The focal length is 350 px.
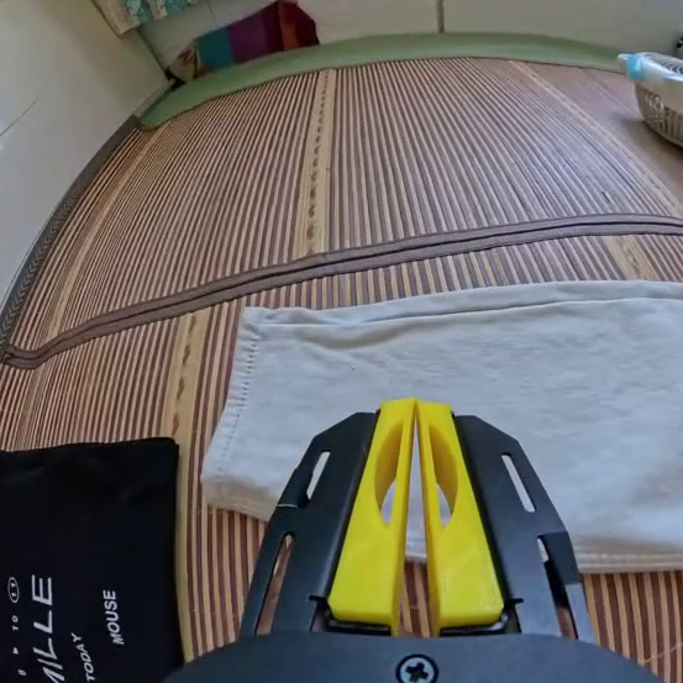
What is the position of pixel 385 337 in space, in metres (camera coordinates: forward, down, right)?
(0.316, -0.004, 0.040)

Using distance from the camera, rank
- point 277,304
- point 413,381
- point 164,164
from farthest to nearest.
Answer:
point 164,164
point 277,304
point 413,381

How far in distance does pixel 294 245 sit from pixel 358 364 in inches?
7.65

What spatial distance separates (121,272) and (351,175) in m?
0.376

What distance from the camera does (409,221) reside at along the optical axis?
39.9 cm

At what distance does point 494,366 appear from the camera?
27.6 cm

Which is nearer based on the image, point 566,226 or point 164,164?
point 566,226

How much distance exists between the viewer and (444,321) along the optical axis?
31.1 centimetres

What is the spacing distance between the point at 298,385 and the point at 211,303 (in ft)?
0.574

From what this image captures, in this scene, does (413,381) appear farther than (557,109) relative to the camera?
No

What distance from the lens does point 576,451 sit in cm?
21.8

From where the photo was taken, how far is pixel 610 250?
31.1cm

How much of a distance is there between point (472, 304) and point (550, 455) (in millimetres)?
155

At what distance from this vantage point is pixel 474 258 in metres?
0.348

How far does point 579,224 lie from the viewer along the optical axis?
34.0cm

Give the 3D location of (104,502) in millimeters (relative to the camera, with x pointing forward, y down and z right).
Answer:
(285, 144, -246)

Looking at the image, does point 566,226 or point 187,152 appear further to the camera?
point 187,152

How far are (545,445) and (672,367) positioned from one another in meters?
0.158

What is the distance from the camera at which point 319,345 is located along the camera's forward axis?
32.5cm

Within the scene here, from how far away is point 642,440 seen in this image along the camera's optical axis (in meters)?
0.203

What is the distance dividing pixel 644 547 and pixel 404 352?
25.9 cm

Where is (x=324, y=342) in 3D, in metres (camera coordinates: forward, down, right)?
(0.325, 0.001, -0.016)

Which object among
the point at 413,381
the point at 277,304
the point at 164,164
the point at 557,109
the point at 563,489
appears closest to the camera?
the point at 563,489
